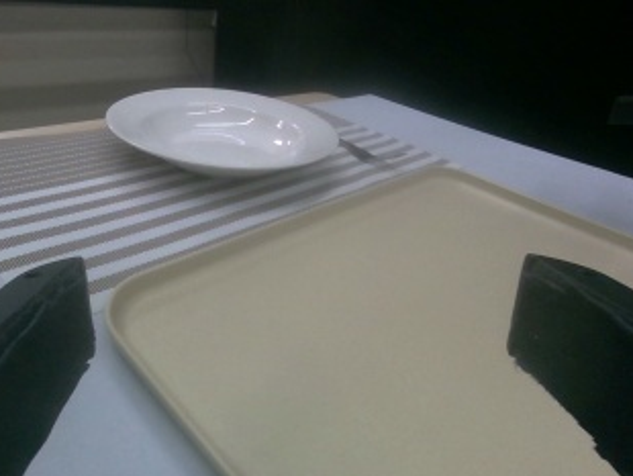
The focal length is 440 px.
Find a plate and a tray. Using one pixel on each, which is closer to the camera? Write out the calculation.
Plate: at (229, 133), depth ≈ 46.9 cm
Tray: at (311, 338), depth ≈ 23.5 cm
Depths: 23.5 < 46.9
Answer: tray
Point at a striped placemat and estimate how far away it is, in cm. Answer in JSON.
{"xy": [58, 197], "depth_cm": 33.1}
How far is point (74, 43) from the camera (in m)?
1.459
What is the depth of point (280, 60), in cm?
137.8
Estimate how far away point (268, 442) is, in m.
0.182
